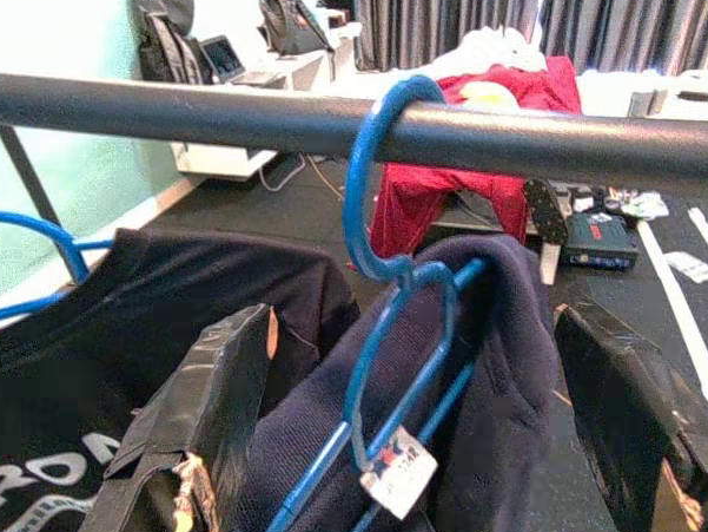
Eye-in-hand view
depth margin the spot at (251,378) over the spot at (114,519) (cm): 2.9
range the spot at (280,94) to the spot at (251,378) (cm): 8.1
camera-nearest of the spot at (153,441) and the spot at (17,352): spot at (153,441)
camera depth of the spot at (119,461) (cm): 6.8
the spot at (639,125) z distance from camera (cm): 11.6
